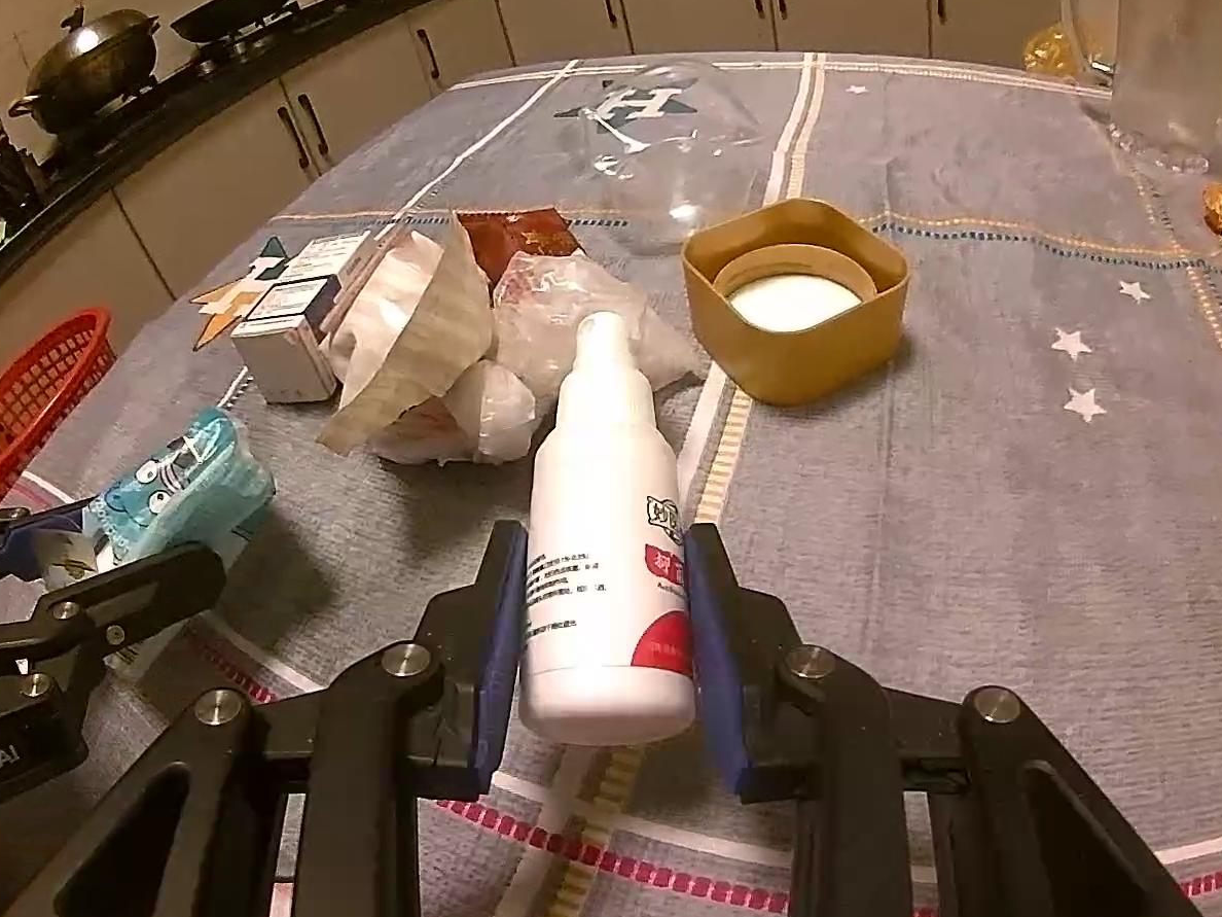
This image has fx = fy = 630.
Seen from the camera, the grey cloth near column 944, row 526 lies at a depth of 14.7 centimeters.
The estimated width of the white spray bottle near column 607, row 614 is 2.8 centimeters.
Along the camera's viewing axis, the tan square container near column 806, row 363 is 18.0 centimeters out.
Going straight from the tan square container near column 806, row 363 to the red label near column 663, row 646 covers 10.9 centimeters.
